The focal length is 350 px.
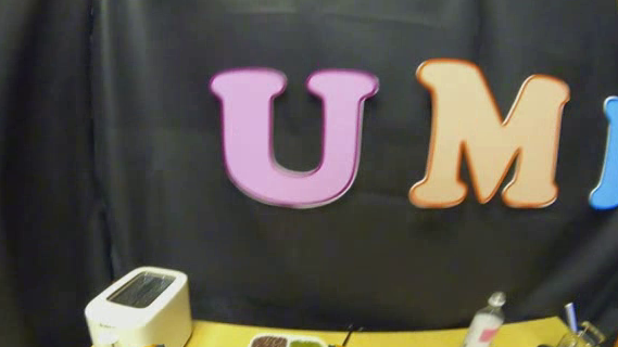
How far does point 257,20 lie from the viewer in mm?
534

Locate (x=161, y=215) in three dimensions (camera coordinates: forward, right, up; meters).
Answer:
(0.585, -0.267, -0.085)

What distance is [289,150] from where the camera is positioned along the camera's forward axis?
22.12 inches

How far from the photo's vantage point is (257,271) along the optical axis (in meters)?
0.591

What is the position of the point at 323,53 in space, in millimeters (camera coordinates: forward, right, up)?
(527, 28, 217)

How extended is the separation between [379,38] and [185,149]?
1.277ft

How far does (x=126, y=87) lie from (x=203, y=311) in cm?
51.6

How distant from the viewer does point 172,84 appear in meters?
0.554

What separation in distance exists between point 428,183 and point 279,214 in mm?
247

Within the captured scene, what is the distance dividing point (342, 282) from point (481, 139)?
351 millimetres

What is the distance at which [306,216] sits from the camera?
563 mm

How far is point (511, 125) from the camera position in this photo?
49.4cm

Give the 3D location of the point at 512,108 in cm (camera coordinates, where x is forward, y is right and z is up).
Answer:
(48.6, 33.2, 12.2)

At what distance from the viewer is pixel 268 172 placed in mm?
554

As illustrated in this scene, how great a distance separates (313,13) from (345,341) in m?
0.589

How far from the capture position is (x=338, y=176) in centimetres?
54.3

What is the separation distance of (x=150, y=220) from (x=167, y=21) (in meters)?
0.427

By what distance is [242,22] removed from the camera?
1.753 ft
